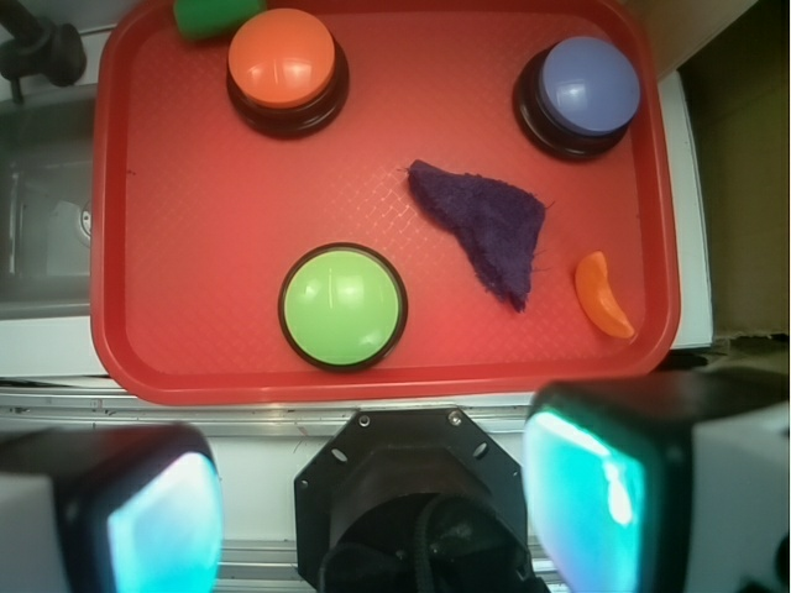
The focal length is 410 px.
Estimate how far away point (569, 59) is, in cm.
25.9
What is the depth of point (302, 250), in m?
0.29
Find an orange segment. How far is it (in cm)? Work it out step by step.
Position in the image: (604, 297)
Opposite edges: (583, 257), (615, 337)
Span in the image = sqrt((615 - 583)^2 + (337 - 257)^2) = 86 px
True span: about 6.2 cm
Depth = focal length * true span / span in the image = 410 * 6.2 / 86 = 29.6 cm
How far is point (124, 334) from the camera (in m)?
0.28
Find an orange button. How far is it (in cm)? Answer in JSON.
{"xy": [281, 58], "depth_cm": 25.5}
